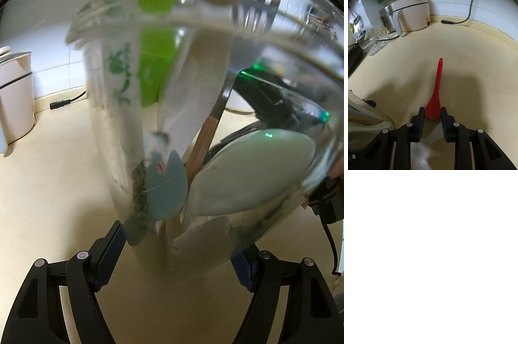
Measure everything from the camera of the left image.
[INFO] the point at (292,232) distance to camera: 16.5 cm.
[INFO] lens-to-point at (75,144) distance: 24.2 cm.
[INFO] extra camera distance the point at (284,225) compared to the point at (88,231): 3.5 cm.
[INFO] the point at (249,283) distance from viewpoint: 5.9 cm.
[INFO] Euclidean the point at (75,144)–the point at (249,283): 29.3 cm.
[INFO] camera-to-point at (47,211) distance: 14.3 cm.
